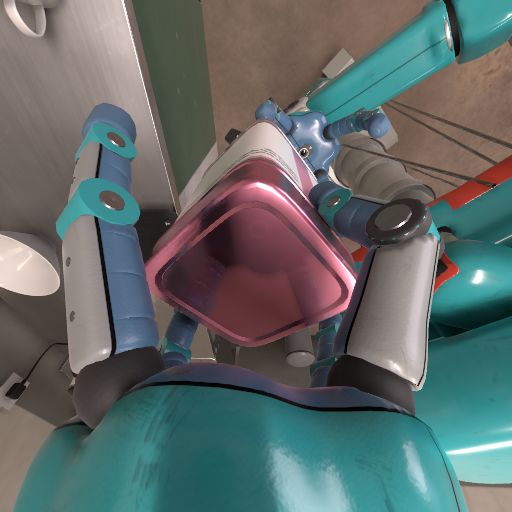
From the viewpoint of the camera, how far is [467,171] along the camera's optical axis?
4.295 feet

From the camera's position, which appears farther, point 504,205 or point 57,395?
point 57,395

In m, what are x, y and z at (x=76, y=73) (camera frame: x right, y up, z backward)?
(-0.278, 0.283, -0.354)

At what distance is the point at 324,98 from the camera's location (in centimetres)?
31.4

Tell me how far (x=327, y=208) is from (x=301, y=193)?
1.1 centimetres

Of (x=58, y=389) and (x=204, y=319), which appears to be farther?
(x=58, y=389)

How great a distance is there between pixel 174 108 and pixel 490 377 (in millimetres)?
743

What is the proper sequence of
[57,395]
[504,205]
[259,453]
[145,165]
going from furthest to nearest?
[57,395], [145,165], [504,205], [259,453]

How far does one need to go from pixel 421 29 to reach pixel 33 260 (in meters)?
0.847

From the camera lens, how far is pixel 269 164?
80mm

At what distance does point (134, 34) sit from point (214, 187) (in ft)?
1.360

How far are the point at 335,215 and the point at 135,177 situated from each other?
1.580 ft

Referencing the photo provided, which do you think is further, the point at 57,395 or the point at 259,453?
the point at 57,395

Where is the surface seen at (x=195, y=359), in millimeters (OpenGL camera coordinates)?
(-248, -425, -938)

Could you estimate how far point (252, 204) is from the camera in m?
0.073

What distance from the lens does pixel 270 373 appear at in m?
2.099

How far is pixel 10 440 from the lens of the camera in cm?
74.0

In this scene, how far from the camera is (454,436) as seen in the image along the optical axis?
0.208m

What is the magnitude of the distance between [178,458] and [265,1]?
4.504ft

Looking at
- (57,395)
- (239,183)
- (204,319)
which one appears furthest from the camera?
(57,395)

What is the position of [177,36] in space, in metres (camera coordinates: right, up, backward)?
(-0.206, 0.575, -0.599)

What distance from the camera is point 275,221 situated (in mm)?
77

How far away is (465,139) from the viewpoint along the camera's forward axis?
1.207 meters
